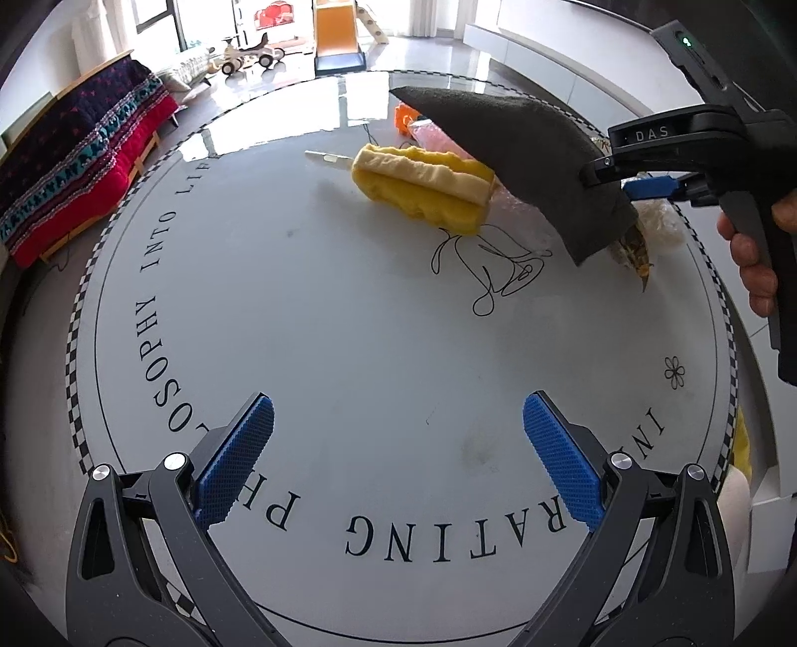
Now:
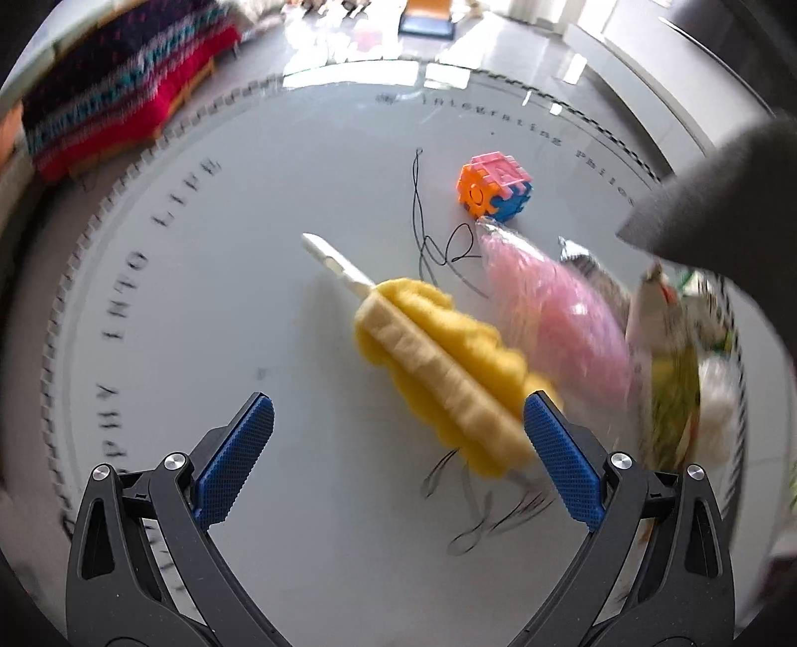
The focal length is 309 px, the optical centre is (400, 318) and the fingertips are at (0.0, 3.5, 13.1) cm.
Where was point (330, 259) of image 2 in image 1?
[320, 155]
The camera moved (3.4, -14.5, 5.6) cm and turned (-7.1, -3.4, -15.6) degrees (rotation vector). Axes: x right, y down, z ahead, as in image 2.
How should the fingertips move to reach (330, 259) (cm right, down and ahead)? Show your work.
Same point in image 1: (320, 155)
Lens distortion: too large to triangulate
Estimated depth ~ 18.3 cm
Right of the camera ~ -4.3 cm
Down from the camera ~ -3.6 cm
Offset = (right, down, depth) - fingertips = (-4.3, -3.6, 18.3) - (0.0, 3.5, 13.1) = (-4.3, -7.1, 5.2) cm
Would closing now pinch that exact spot? no
